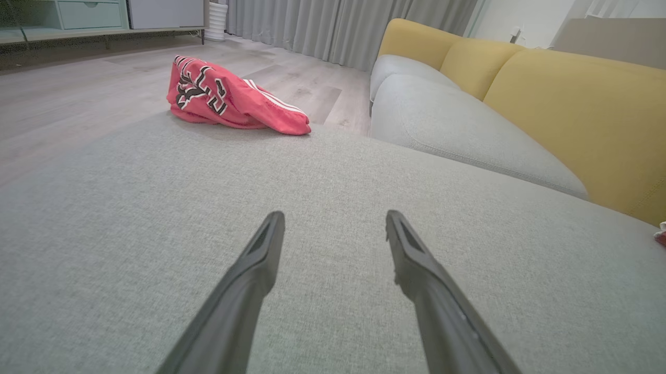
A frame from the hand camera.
From where the camera stands, is the point at (351, 162) or the point at (98, 307) closer? -> Pretty sure it's the point at (98, 307).
Of the point at (201, 230) and the point at (506, 187), which is a longer way from the camera? -> I'd go with the point at (506, 187).
Next, the distance between the point at (506, 187) and the point at (457, 66). -> Looks like 211.7 centimetres.
What margin of depth does the point at (457, 66) have over the point at (269, 249)? -> I'd say 202.3 centimetres.
what depth is the point at (499, 174) at -> Estimated at 46.2 centimetres.
Estimate the distance that separates the point at (351, 162) and the point at (269, 249). -> roughly 27.7 centimetres
